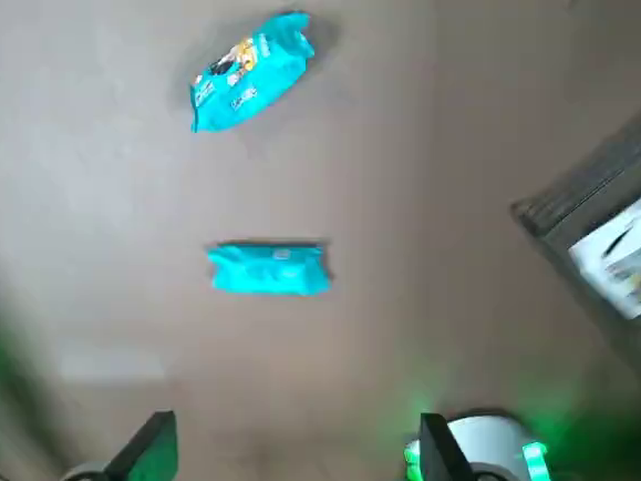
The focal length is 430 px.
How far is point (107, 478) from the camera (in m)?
0.101
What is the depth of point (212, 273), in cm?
50.1
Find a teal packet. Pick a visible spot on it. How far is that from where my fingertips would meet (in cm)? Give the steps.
Where the fingertips would meet: at (301, 418), depth ≈ 15.6 cm
Teal packet: at (258, 71), depth ≈ 33.8 cm
Forward = object depth − fingertip depth = 33.8 − 15.6 = 18.2 cm
Right of the fingertips ≈ -4.4 cm
Down from the fingertips ≈ -21.0 cm
Straight-line distance = √(forward² + right² + down²) = √(18.2² + (-4.4)² + (-21.0)²) = 28.1 cm
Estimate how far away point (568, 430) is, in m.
0.620
